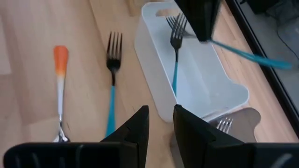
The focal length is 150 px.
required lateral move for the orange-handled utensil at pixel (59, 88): Left.
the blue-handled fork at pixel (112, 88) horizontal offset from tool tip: Left by 7.1 centimetres.
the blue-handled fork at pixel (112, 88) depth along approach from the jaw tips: 14.0 centimetres.
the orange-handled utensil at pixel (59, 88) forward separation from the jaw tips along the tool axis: 11.5 centimetres.
